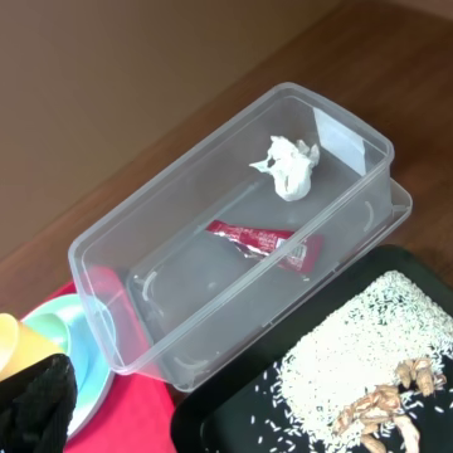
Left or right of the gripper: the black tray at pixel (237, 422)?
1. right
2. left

2.

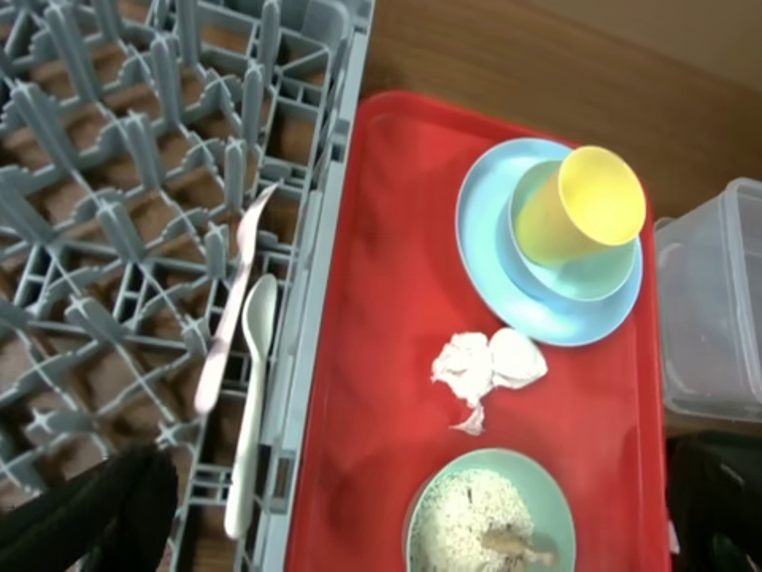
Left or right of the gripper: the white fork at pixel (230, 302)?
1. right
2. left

2.

